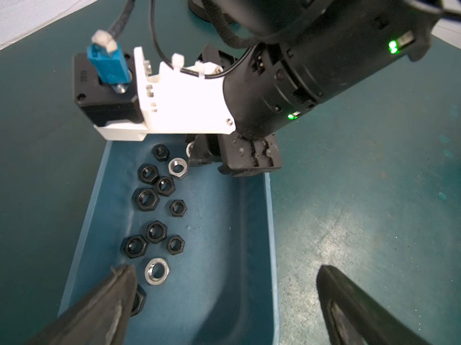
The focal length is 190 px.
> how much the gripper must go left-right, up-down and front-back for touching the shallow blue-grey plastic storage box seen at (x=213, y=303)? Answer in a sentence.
Move 1.4 cm left, 12.3 cm down and 5.8 cm forward.
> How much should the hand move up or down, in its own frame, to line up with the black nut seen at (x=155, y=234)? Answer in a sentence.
For the arm to point straight at the black nut seen at (x=155, y=234), its up/down shift in the gripper's frame is 7.4 cm down.
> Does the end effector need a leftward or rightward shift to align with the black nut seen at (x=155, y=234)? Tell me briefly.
Left, judging by the image.
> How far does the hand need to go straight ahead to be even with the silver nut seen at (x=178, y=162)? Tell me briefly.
16.3 cm.
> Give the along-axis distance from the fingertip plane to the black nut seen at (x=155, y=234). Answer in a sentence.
It's 10.1 cm.
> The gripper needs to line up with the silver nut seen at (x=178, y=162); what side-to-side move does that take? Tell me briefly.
Estimate: 6.1 cm left.
